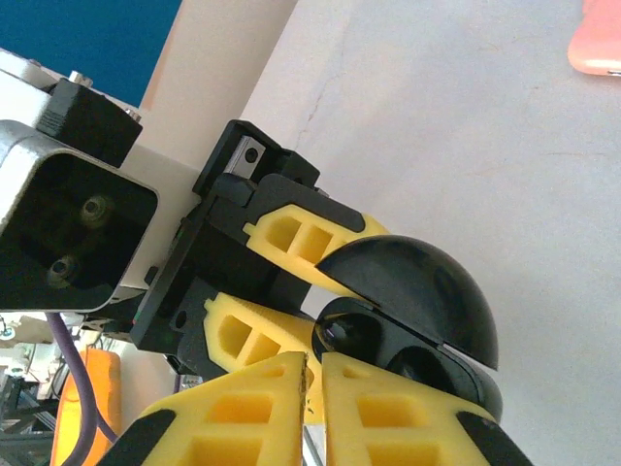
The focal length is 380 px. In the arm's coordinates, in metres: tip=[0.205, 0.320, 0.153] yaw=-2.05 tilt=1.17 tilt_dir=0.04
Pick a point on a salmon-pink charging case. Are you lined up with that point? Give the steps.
Salmon-pink charging case: pixel (594, 52)
Going straight down, the gripper lands at: (545, 393)
Gap right in the image ≈ 0.067 m
Gap up in the image ≈ 0.147 m
Image right, in the arm's axes = (cos(yaw), sin(yaw)) = (cos(-2.05), sin(-2.05)) = (-0.461, -0.887)
Image up, in the arm's axes = (-sin(yaw), cos(yaw)) = (0.887, -0.461)
Move = gap right × image right + gap up × image up = 0.067 × (-0.461, -0.887) + 0.147 × (0.887, -0.461) = (0.100, -0.127) m
Goal = tip + move = (0.205, 0.320) + (0.100, -0.127) = (0.305, 0.193) m
Length of the move = √(0.100² + (-0.127)²) = 0.162 m
Lined up (within 0.02 m)? 0.162 ≥ 0.02, so no
